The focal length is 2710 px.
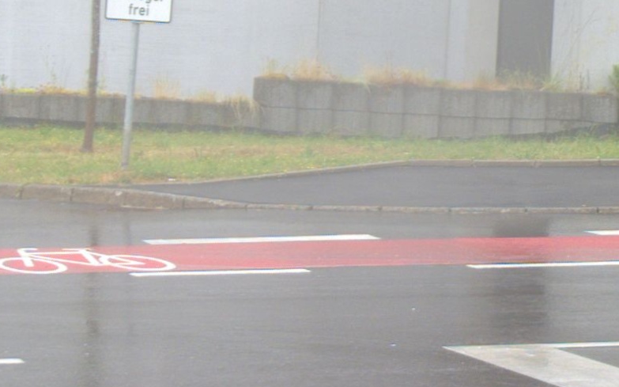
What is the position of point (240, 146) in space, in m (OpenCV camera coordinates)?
(-0.65, -0.45, 25.58)

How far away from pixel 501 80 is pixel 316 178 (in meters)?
13.2

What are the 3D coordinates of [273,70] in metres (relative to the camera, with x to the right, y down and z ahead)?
(-0.45, -1.55, 34.41)

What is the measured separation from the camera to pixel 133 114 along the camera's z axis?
28.6 m

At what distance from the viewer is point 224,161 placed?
2330 centimetres

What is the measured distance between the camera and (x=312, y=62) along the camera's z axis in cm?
3446

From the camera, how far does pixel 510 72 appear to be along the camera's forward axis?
34217 mm

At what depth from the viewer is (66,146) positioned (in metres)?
26.0

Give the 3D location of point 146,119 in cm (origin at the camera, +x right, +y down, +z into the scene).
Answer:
(-172, -79, 2863)

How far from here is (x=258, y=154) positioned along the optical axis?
81.1ft

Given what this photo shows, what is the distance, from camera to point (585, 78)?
3005cm

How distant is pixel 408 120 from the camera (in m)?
29.2

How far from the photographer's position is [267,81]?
3438cm
